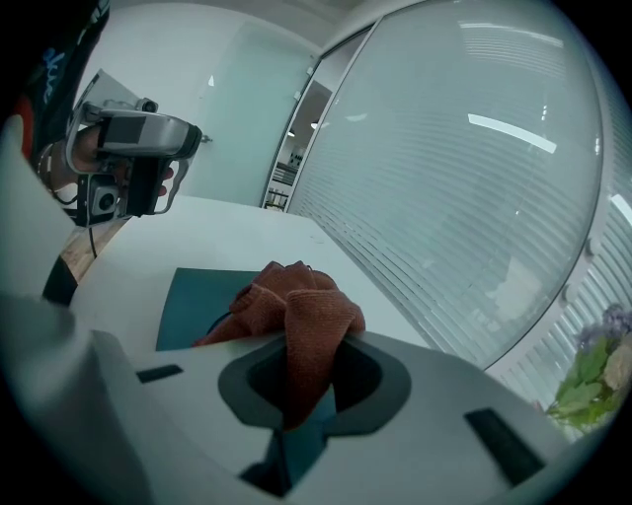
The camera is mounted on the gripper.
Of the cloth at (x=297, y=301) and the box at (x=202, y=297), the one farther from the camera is the box.
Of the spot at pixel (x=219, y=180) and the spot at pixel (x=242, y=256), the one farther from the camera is the spot at pixel (x=219, y=180).
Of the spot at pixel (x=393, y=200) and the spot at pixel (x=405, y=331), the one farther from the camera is the spot at pixel (x=393, y=200).
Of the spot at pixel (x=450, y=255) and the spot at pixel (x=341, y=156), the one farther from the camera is the spot at pixel (x=341, y=156).
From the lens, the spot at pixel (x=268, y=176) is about 158.3 cm away.
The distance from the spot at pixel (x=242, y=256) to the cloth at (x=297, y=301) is 25.4 cm.
